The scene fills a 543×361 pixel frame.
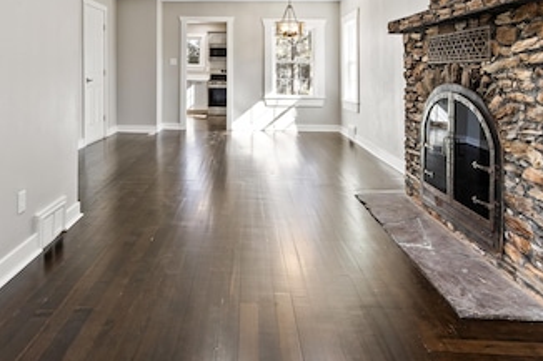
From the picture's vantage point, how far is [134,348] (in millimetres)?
2260

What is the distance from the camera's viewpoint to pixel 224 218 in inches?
163

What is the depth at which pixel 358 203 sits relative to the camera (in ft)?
15.6

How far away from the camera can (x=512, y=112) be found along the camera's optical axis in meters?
3.05

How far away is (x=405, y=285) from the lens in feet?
9.95

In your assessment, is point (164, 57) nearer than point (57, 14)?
No

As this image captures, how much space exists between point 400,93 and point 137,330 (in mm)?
4805

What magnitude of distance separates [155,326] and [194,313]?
0.69 ft

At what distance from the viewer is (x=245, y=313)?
2617 millimetres

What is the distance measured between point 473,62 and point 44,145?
109 inches

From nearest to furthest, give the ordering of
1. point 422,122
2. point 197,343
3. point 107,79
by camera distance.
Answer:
point 197,343, point 422,122, point 107,79

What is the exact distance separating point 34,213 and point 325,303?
1840 mm

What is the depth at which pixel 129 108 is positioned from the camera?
954 centimetres

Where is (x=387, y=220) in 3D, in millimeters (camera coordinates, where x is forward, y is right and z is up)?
(4204, 855, -287)

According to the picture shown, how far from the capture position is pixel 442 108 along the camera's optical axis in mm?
4108

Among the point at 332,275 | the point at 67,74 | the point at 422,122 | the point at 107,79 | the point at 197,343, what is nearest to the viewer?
the point at 197,343

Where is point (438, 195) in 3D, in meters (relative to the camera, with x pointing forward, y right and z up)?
(4.17, 1.23, -0.10)

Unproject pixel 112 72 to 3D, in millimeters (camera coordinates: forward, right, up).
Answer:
(9180, -2805, 1905)

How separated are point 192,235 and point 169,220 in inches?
16.2

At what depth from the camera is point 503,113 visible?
3.14 metres

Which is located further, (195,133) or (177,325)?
(195,133)

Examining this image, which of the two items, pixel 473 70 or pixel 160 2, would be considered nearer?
pixel 473 70

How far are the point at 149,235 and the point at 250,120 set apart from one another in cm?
655
